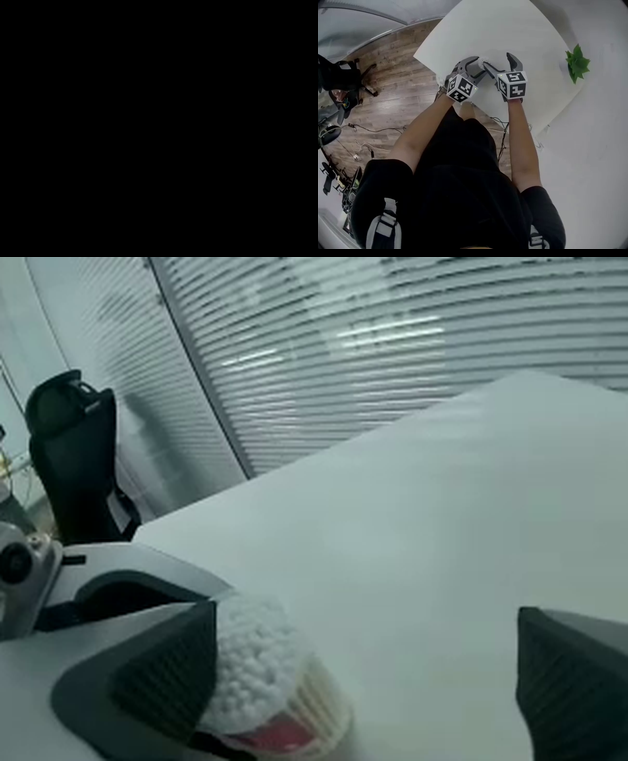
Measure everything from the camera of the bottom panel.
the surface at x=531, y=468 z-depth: 230 millimeters
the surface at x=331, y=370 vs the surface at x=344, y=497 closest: the surface at x=344, y=497
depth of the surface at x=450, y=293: 407 millimeters
